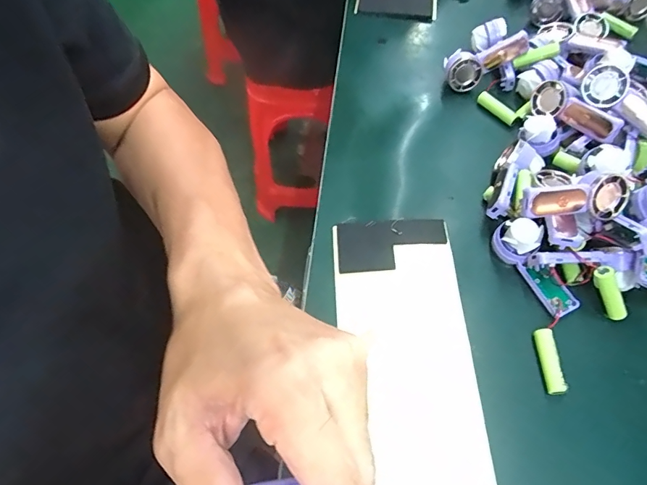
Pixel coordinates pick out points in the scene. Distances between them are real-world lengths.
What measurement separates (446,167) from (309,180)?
1071 millimetres

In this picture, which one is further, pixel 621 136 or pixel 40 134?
pixel 621 136

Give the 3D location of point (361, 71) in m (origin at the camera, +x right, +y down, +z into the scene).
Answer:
(0.050, -0.224, 0.562)

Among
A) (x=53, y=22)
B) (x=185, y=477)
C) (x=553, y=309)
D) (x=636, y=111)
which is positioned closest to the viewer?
(x=185, y=477)

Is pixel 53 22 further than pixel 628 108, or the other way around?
pixel 628 108

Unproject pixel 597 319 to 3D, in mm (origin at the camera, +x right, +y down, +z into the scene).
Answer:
(234, 66, 355)

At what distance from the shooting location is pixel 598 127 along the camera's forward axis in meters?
0.41

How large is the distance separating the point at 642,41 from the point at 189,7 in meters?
1.34

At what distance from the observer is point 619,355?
0.34 meters

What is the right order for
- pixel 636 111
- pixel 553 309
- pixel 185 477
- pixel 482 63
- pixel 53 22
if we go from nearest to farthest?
pixel 185 477
pixel 53 22
pixel 553 309
pixel 636 111
pixel 482 63

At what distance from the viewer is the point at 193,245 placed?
25.1 centimetres

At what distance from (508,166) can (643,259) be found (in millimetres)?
141

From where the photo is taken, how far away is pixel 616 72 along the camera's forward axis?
0.40 metres

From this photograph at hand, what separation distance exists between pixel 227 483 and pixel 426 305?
240mm

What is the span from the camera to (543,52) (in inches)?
18.87

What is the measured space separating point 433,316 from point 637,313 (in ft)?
0.57

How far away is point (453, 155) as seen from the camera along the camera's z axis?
1.519 feet

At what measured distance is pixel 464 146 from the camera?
466 millimetres

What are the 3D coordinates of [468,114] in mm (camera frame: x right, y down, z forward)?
(169, -149, 493)

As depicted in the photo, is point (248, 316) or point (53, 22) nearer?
point (248, 316)

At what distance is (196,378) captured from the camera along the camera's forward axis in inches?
7.11

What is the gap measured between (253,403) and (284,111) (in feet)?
3.15

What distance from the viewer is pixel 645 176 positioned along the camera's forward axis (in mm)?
381
